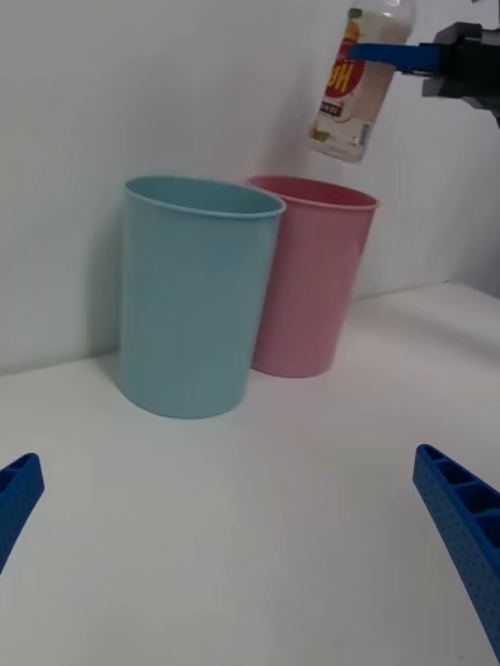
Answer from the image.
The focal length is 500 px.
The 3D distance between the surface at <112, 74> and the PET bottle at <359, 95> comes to 0.25 m.
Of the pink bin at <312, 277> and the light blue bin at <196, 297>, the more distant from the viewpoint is the pink bin.
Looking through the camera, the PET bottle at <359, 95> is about 0.50 m away.
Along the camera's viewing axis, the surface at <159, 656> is 0.28 m out.
